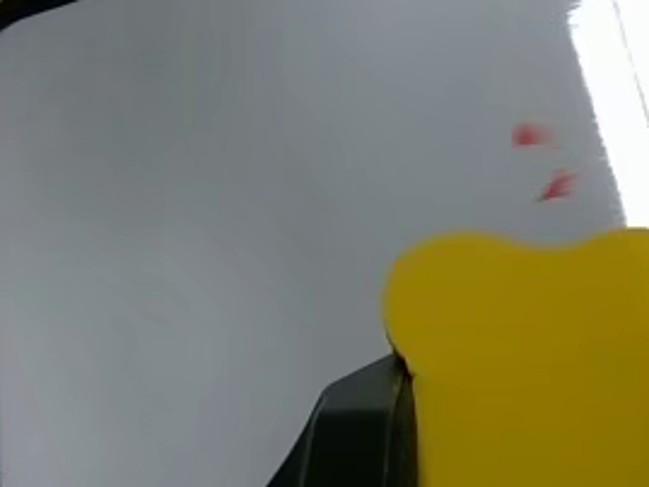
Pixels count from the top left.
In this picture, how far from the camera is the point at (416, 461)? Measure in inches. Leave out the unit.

3

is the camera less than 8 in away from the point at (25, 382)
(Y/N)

Y

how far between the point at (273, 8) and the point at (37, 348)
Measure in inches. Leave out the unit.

2

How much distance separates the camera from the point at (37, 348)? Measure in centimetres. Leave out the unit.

14

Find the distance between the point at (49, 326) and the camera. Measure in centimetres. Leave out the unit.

14

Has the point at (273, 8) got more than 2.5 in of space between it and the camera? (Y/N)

Y

